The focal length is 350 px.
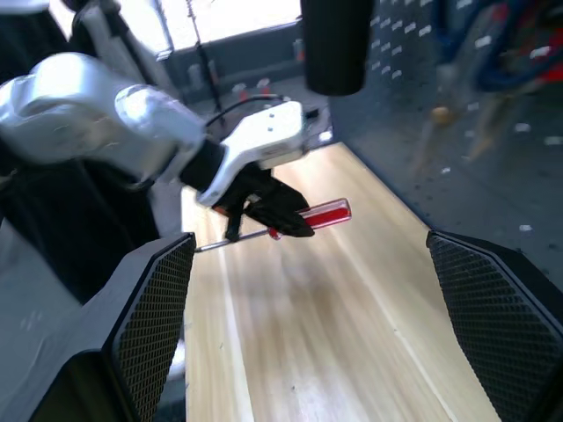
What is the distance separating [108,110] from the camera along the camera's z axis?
23.3 cm

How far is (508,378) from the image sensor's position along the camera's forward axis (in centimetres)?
6.9

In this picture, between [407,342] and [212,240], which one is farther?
[212,240]

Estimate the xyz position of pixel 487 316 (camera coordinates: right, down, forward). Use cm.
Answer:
(4.6, 2.3, 7.5)

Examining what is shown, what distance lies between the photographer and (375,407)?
25.3 cm

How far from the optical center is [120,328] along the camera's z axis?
0.061 m

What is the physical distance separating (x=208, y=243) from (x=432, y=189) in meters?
0.281

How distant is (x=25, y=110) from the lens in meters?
0.220

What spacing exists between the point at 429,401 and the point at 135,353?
25.2cm

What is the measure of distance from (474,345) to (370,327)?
0.774 ft

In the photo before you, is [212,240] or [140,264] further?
[212,240]

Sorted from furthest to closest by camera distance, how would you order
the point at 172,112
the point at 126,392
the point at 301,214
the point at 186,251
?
the point at 301,214 → the point at 172,112 → the point at 186,251 → the point at 126,392

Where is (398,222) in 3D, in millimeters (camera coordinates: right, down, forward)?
(142, 11, 409)

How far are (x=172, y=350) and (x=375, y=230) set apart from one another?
13.90 inches

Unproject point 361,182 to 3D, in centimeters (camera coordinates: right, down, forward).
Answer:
(12.0, -4.5, 49.6)

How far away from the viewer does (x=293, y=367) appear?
29.2 centimetres

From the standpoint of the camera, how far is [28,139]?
0.763 ft

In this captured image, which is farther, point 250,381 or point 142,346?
point 250,381

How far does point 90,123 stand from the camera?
23.2 centimetres

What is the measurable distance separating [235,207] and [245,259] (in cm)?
10.6

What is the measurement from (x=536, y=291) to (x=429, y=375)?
9.21 inches

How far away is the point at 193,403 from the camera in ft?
0.946

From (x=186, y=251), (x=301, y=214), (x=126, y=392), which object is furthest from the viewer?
(x=301, y=214)
